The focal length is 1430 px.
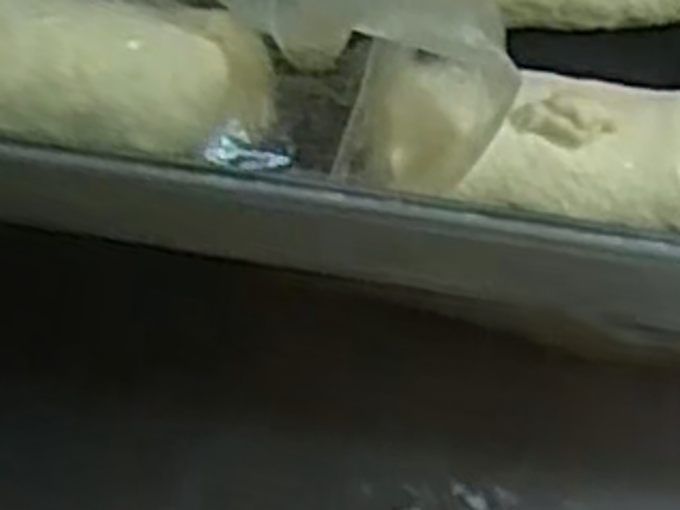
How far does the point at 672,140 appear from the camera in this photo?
14.31 inches

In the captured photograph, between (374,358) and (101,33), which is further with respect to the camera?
(374,358)

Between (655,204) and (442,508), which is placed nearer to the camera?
(655,204)

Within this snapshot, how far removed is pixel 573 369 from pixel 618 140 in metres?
0.124

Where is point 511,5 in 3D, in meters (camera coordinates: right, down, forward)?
(0.051, -0.075, 0.423)

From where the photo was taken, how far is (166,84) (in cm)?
37.9

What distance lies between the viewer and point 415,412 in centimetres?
45.8

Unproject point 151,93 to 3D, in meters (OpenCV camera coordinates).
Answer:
(-0.050, -0.043, 0.379)

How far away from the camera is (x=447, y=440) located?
1.497 ft

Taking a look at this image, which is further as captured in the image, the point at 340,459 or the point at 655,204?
the point at 340,459

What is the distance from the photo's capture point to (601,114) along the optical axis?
35.9 centimetres

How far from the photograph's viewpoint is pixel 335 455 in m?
0.451

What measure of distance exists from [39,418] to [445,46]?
0.178 metres

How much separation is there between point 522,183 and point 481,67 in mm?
37

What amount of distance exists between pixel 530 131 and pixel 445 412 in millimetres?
129

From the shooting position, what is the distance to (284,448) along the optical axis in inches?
17.61

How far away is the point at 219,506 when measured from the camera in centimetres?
43.7

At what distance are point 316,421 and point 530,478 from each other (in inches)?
2.76

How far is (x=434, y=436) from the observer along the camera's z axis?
45.6 cm

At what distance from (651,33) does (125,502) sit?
213mm

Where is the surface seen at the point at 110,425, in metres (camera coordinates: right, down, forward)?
(-0.069, 0.051, 0.438)
